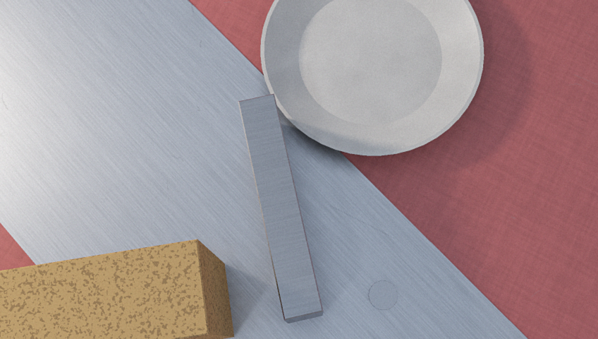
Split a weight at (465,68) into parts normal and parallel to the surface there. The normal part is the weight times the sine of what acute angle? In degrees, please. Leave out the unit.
58
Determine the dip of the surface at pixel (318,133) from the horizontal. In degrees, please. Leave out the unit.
33
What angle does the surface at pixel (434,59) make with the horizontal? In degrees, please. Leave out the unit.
0
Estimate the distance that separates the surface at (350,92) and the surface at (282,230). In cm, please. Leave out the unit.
13.8
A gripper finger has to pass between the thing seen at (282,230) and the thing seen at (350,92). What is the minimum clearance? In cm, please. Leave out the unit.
0.4
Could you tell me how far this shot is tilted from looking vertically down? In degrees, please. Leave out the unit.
14
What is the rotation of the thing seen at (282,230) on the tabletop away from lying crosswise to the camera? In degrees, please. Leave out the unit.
77
